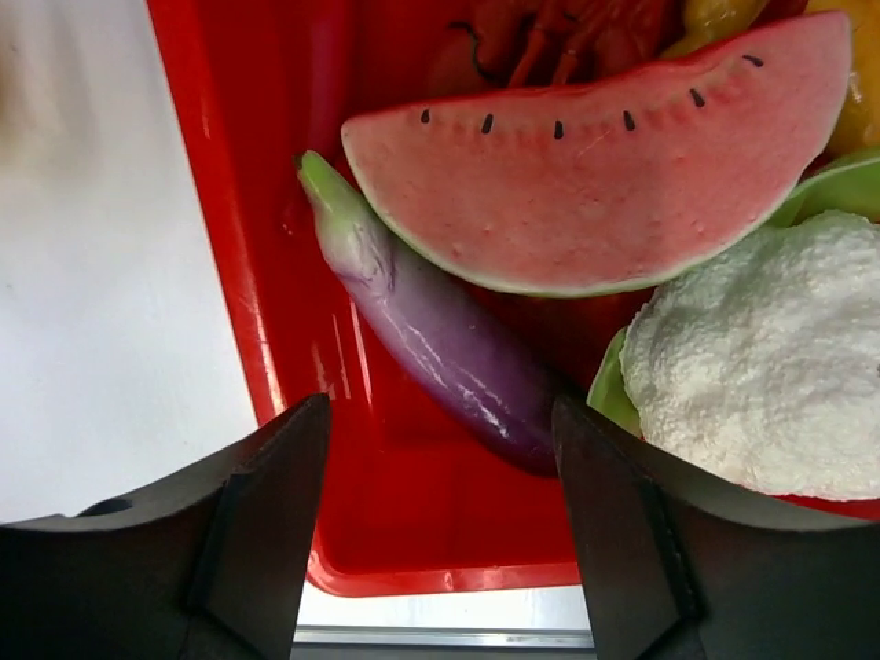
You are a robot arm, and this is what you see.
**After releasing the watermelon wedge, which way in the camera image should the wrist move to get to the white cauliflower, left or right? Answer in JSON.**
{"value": "right"}

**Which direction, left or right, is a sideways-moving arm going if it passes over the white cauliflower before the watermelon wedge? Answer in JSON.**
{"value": "left"}

